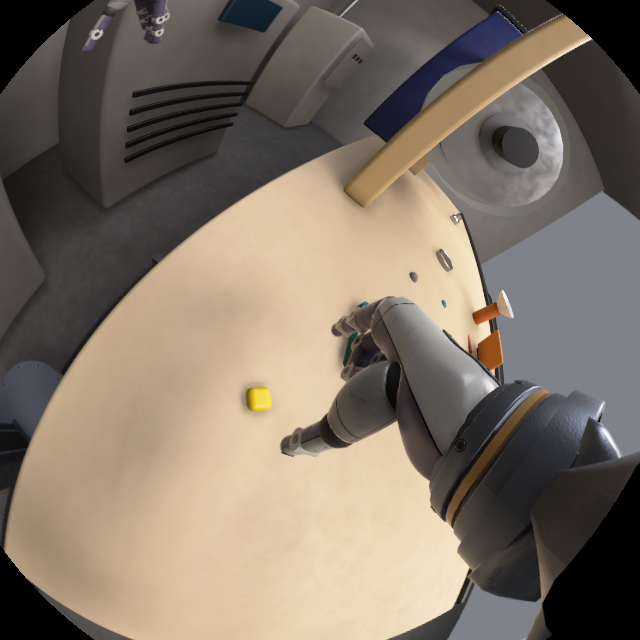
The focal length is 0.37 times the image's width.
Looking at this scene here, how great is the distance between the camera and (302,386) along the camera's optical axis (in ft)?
0.94

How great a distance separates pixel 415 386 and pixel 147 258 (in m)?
1.34

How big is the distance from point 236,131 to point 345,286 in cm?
251.6

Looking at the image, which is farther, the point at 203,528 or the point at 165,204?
the point at 165,204

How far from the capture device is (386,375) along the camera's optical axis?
0.10 meters

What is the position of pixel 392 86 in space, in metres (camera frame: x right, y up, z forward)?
(1.069, 3.444, 2.135)

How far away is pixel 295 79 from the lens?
68.28 inches

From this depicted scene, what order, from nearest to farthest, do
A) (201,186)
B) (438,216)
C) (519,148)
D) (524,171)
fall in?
(519,148)
(524,171)
(438,216)
(201,186)

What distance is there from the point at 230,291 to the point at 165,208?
4.429 feet

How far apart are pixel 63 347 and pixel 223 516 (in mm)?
1123

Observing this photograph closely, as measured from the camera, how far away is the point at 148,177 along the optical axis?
1016mm

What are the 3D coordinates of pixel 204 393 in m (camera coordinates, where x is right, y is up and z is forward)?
(-0.121, -0.077, 0.219)

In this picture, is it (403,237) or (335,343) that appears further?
(403,237)

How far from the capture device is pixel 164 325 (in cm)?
21.8

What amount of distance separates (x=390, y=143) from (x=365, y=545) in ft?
2.49

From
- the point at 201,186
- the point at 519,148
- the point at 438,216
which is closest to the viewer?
the point at 519,148

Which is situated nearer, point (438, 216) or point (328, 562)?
point (328, 562)

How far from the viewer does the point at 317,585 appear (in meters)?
0.17

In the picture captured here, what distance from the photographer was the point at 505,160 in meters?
0.40

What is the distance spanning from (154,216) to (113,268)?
0.42 meters

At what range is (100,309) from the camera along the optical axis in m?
0.76

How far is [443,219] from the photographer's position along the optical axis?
1.12 m

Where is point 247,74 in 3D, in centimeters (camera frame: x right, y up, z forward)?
(-47.8, 162.0, 89.2)
